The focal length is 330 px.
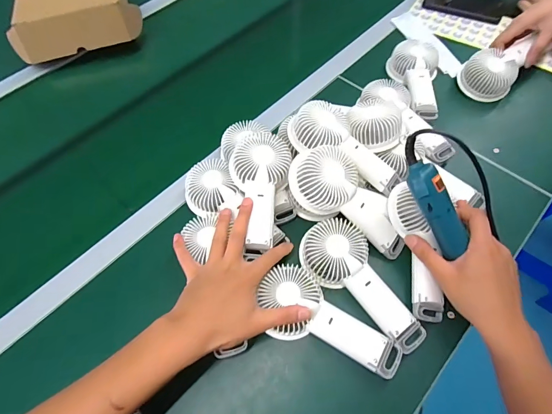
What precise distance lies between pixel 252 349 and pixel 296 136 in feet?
0.936

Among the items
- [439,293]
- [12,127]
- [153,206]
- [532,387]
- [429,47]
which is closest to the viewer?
[532,387]

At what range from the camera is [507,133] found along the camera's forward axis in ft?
1.819

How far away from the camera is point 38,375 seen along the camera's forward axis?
0.423m

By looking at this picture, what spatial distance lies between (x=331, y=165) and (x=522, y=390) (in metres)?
0.303

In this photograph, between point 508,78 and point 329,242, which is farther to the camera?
point 508,78

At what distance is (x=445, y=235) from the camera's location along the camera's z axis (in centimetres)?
38.7

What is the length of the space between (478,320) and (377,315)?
0.340 feet

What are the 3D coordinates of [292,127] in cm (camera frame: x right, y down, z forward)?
(2.4, -11.4, 47.9)

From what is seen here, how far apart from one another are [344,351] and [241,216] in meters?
0.198

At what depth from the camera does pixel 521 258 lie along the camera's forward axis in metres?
1.057

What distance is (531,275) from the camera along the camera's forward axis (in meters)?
1.044

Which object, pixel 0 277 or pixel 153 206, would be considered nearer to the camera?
pixel 153 206

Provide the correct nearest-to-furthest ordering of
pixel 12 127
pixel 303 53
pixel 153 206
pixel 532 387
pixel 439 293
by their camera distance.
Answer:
pixel 532 387 < pixel 439 293 < pixel 153 206 < pixel 12 127 < pixel 303 53

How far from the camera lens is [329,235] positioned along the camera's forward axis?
1.405 feet

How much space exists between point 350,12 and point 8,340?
1.294 meters

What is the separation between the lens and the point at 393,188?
1.509 feet

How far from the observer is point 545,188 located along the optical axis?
0.489 meters

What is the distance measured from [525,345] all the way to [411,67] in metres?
0.462

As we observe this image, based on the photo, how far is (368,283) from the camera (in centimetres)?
40.5

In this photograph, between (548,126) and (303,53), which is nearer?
(548,126)

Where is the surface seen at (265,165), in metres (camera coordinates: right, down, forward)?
(-0.014, -0.056, 0.445)

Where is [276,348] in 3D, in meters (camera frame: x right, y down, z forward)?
(0.001, 0.170, 0.399)
